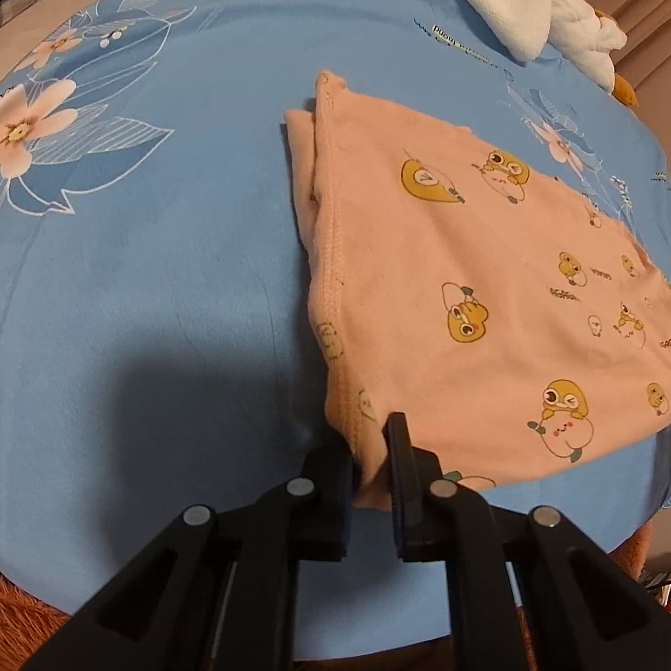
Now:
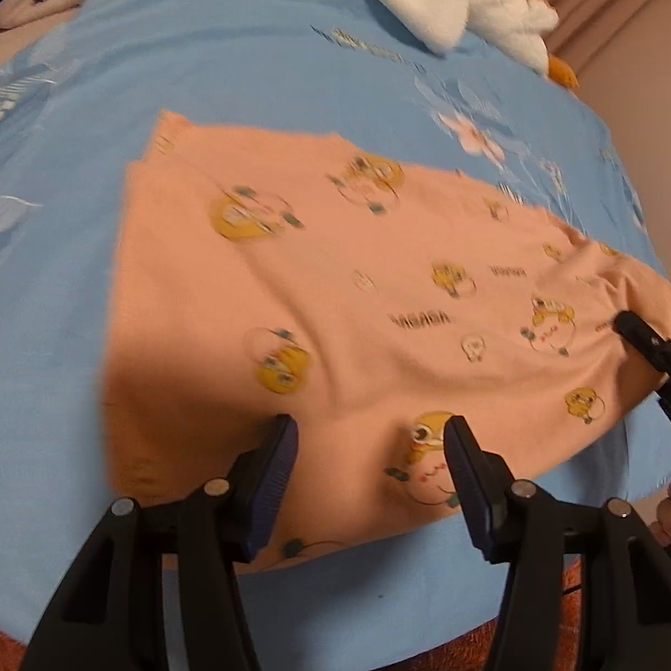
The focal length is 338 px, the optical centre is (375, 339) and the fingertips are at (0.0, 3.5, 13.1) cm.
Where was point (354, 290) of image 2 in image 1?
[516, 262]
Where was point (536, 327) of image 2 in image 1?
[621, 327]
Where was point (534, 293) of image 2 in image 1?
[619, 298]
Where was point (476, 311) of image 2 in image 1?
[589, 300]
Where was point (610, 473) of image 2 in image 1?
out of view
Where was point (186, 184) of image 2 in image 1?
[365, 141]
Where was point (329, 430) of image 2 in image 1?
[500, 384]
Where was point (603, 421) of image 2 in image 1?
[667, 416]
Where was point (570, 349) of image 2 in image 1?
[646, 350]
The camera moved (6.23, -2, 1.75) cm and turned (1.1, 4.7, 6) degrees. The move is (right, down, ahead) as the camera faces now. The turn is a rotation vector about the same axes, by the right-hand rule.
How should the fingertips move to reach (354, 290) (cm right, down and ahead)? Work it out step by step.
Match in image 1: (516, 262)
Lens distortion: too large to triangulate
Depth by eye ≈ 15.2 cm
Right of the camera = (x − centre x) × depth ÷ focal length = (354 − 375) × 15.2 ÷ 338 = -0.9 cm
Down from the camera = (y − centre y) × depth ÷ focal length = (290 − 339) × 15.2 ÷ 338 = -2.2 cm
Offset = (right, down, depth) − fingertips = (-0.9, -2.2, 15.2) − (0.0, 3.5, 13.1) = (-0.9, -5.7, 2.1) cm
Between the fingers? no
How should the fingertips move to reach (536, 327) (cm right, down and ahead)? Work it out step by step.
Match in image 1: (621, 327)
Lens distortion: too large to triangulate
Depth by eye ≈ 17.9 cm
Right of the camera ≈ 9.3 cm
Down from the camera ≈ -0.7 cm
Offset = (right, down, depth) − fingertips = (9.3, -0.7, 17.9) − (0.0, 3.5, 13.1) = (9.3, -4.2, 4.8) cm
Between the fingers? no
